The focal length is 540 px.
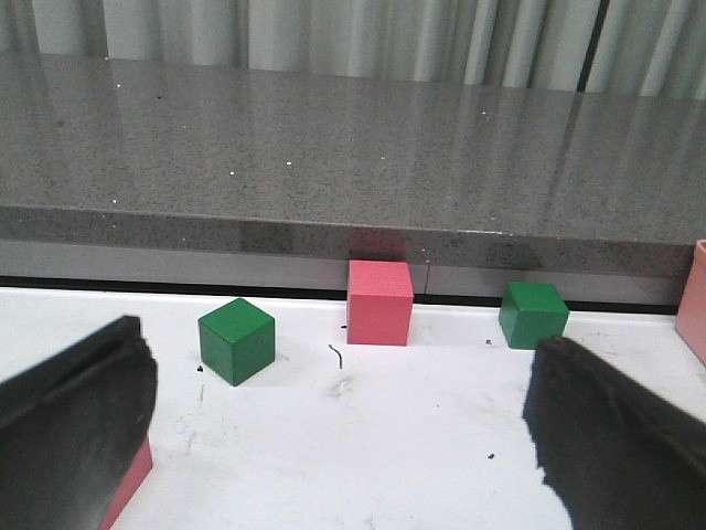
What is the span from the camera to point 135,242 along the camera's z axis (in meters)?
0.548

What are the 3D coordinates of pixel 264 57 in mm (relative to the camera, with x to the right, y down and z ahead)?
(-176, -358, 1067)

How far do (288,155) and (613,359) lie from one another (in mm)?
434

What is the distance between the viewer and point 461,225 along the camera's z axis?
0.554 metres

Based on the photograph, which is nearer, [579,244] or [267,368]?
[267,368]

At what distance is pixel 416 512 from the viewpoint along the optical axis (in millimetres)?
380

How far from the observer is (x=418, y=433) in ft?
1.442

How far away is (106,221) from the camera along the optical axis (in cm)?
53.4

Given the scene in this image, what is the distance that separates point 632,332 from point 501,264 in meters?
0.155

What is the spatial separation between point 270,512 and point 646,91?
1.109m

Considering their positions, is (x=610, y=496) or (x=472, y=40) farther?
(x=472, y=40)

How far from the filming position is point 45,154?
636mm

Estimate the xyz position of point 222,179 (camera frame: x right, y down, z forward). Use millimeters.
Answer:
(-148, -69, 609)

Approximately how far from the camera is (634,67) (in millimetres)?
1116

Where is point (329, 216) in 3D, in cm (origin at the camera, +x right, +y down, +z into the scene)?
(-2.5, -2.4, 55.0)

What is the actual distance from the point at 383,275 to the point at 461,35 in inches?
28.73

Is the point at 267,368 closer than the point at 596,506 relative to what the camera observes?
No

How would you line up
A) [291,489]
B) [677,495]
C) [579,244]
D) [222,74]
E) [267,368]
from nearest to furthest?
1. [677,495]
2. [291,489]
3. [267,368]
4. [579,244]
5. [222,74]

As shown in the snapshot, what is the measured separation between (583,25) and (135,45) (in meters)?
0.864

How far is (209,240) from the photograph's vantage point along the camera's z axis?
0.548 m

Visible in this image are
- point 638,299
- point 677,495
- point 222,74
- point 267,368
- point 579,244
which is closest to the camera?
point 677,495

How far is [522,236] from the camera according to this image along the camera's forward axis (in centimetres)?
54.8

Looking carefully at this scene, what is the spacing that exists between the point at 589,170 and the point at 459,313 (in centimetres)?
29.3
